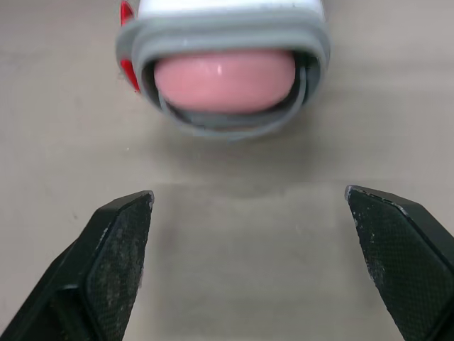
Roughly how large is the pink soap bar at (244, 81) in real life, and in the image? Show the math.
Actual span ≈ 4.1 cm
Endpoints: (156, 84), (294, 80)
Apparent span = √((294 - 156)² + (84 - 80)²) = 138 px
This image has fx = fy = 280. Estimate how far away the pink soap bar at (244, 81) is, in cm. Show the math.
Distance = focal length · actual span / apparent span = 280 · 4.1 / 138 = 8.3 cm
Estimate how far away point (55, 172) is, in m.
0.12
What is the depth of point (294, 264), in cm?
10.8
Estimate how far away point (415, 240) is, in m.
0.07
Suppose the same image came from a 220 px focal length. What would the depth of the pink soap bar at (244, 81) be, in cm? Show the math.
Distance = focal length · actual span / apparent span = 220 · 4.1 / 138 = 6.5 cm
